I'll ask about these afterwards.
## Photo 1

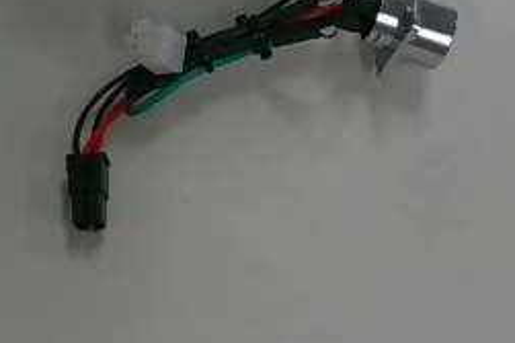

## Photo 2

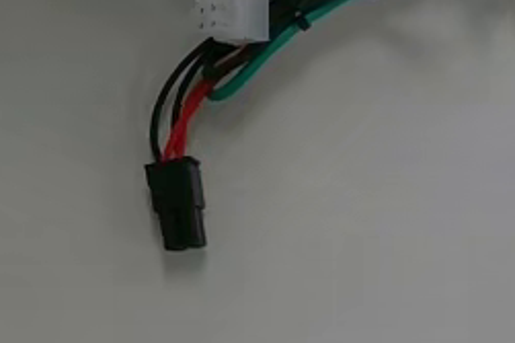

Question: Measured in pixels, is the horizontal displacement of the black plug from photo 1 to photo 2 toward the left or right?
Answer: Right

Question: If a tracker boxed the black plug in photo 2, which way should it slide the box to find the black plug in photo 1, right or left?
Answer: Left

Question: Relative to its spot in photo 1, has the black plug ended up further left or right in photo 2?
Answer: Right

